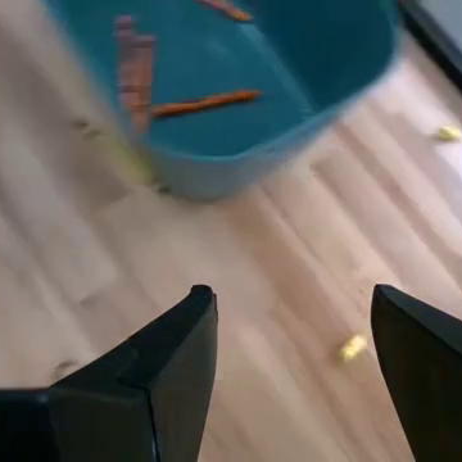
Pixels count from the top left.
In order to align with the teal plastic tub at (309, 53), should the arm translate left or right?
right

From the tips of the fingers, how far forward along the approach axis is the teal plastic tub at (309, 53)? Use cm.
28.2 centimetres

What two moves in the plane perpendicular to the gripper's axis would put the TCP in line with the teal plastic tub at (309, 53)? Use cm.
right by 3.0 centimetres / up by 7.4 centimetres

